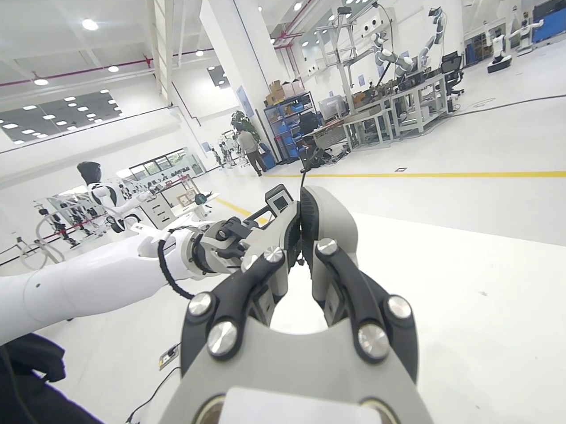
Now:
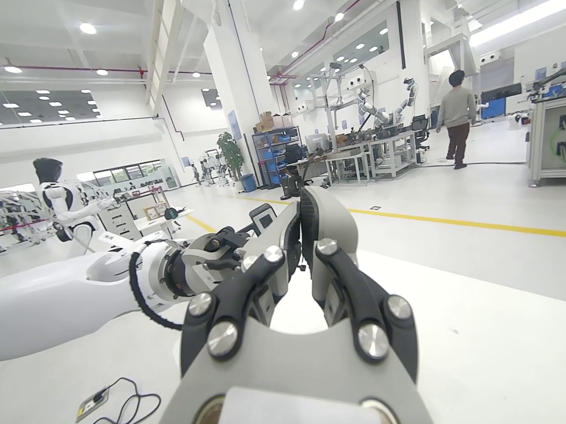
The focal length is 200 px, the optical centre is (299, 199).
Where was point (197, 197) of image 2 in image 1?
[222, 180]
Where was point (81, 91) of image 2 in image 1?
[101, 92]
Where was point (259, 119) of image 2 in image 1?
[269, 90]
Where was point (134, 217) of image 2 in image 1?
[170, 205]
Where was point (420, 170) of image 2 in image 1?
[452, 120]
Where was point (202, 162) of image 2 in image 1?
[221, 145]
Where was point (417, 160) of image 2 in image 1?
[448, 109]
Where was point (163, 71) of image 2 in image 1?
[167, 56]
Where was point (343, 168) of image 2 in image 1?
[363, 131]
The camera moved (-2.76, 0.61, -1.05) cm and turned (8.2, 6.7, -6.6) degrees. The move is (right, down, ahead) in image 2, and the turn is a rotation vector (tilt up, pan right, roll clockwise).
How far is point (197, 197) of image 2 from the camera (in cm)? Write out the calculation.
Match in image 1: (222, 180)
Lens distortion: small
With the camera's turn undone = (222, 180) rotated by (-8.2, -6.7, 6.6) degrees = (196, 198)
Parallax in x = 196 - 197 = -1 px, too small to triangulate
Estimated depth: about 609.2 cm
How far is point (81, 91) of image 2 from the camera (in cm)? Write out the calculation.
Match in image 1: (101, 92)
Lens distortion: small
With the camera's turn undone = (101, 92) rotated by (-8.2, -6.7, 6.6) degrees = (80, 92)
Parallax in x = 80 - 81 = -1 px, too small to triangulate
Estimated depth: about 584.2 cm
